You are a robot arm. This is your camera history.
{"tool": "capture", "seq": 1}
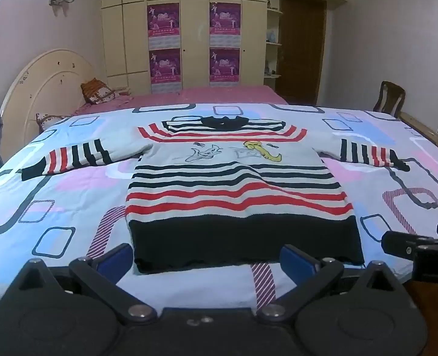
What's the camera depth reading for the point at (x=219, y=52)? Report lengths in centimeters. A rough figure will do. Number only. 264
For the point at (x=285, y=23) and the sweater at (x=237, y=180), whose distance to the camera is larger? point at (x=285, y=23)
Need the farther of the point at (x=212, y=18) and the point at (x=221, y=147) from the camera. point at (x=212, y=18)
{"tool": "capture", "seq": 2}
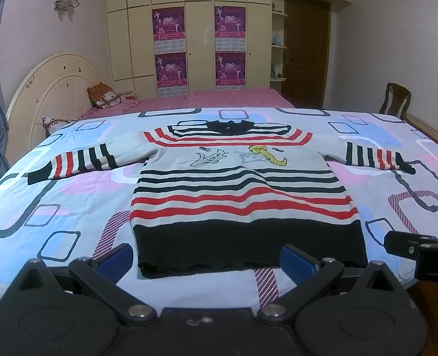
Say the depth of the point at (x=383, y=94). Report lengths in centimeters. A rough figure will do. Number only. 220
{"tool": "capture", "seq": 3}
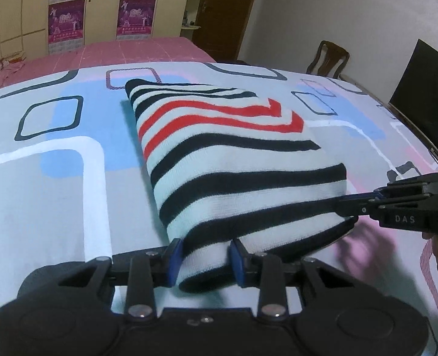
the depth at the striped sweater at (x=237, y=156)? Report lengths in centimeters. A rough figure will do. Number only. 20
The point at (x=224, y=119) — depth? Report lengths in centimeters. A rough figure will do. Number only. 25
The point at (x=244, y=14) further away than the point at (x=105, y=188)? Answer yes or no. Yes.
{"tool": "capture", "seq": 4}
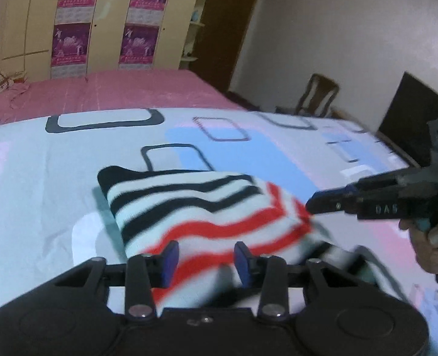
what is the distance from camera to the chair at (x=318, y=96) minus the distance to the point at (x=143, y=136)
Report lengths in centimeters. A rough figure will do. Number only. 189
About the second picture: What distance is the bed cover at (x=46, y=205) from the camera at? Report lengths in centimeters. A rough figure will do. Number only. 38
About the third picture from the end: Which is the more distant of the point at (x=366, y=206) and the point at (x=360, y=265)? point at (x=366, y=206)
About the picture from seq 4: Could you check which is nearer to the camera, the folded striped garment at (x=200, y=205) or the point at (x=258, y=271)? point at (x=258, y=271)
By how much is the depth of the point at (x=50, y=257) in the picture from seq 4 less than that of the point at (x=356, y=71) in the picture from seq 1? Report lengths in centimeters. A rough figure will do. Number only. 243
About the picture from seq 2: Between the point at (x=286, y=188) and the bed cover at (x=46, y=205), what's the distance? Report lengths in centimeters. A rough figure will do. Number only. 52
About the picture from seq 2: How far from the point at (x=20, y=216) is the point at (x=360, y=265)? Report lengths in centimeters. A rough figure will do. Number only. 65
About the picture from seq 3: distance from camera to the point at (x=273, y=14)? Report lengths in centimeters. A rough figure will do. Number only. 258
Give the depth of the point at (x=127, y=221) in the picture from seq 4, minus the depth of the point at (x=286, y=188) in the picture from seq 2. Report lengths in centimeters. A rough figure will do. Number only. -24
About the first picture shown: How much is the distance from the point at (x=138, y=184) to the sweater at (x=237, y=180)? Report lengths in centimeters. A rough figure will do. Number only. 19
